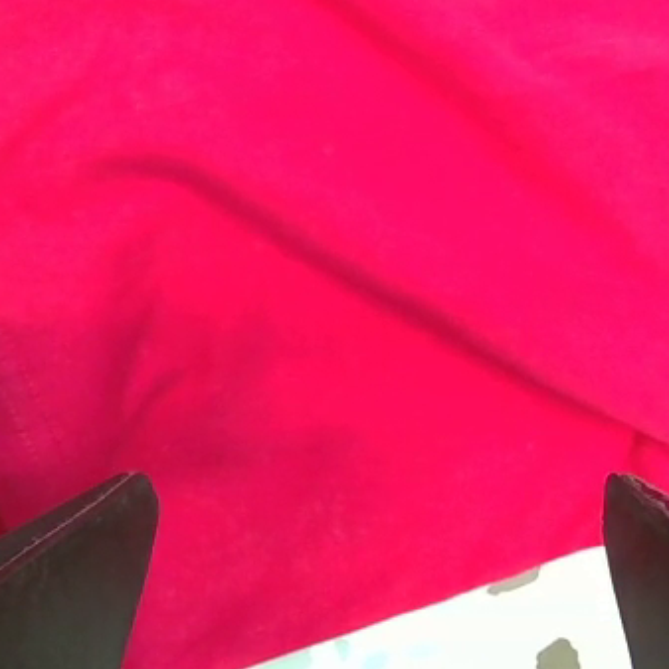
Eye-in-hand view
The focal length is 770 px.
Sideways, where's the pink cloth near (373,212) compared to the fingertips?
5 mm to the left
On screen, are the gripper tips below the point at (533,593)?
no
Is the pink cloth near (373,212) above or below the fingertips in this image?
above
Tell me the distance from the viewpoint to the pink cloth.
230 mm
